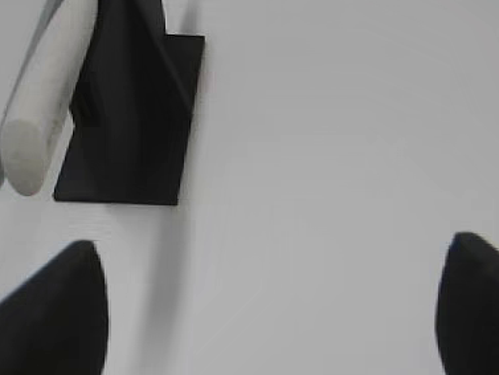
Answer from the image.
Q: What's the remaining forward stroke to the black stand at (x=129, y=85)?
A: 26.9 cm
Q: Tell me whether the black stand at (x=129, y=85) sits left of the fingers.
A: Yes
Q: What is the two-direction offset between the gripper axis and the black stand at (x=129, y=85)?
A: 8.3 cm to the left, 4.9 cm down
